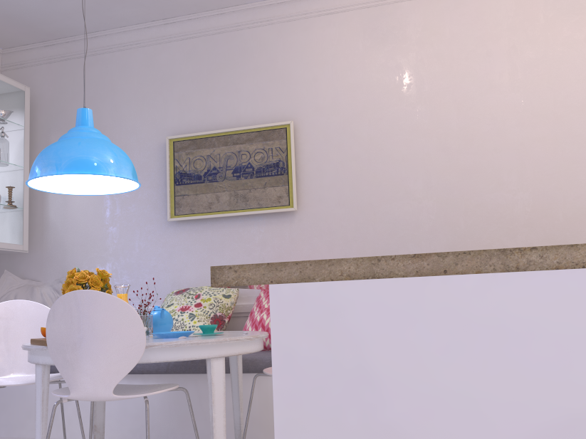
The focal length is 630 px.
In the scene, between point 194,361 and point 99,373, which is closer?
point 99,373

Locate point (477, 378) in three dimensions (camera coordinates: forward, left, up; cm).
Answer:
(118, -34, -30)

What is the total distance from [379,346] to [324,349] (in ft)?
0.36

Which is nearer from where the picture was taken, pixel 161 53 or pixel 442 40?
pixel 442 40

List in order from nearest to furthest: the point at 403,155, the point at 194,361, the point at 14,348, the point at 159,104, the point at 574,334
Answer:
the point at 574,334
the point at 14,348
the point at 194,361
the point at 403,155
the point at 159,104

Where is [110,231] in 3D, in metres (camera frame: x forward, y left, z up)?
(4.75, 1.38, -0.09)

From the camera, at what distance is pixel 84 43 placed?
5.00 m

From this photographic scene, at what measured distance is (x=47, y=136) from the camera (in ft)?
16.5

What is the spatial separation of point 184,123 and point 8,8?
4.82ft

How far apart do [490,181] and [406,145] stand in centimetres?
59

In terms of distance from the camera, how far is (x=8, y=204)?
15.2ft

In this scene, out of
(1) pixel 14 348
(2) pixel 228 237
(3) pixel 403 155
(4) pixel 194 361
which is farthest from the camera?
(2) pixel 228 237

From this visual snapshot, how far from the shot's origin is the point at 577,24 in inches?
157

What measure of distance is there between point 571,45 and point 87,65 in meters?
3.51

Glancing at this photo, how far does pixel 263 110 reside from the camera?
178 inches

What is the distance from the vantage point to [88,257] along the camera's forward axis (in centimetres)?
478

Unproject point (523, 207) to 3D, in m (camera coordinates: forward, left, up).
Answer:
(3.95, -1.44, 0.07)

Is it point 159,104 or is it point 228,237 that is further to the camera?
point 159,104

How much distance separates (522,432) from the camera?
1145 mm

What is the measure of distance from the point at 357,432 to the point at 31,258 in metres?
4.29

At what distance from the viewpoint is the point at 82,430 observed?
3.04m

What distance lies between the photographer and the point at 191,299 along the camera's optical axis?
4.14m

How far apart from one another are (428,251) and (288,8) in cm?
199
